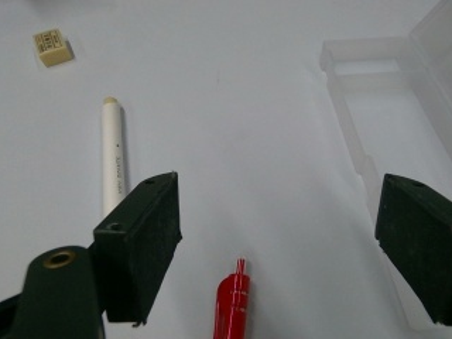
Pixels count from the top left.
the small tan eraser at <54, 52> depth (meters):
0.260
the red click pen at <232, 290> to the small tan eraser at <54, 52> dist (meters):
0.248
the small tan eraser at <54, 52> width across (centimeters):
2.3
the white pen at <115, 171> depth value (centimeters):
19.5
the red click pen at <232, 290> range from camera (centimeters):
15.6
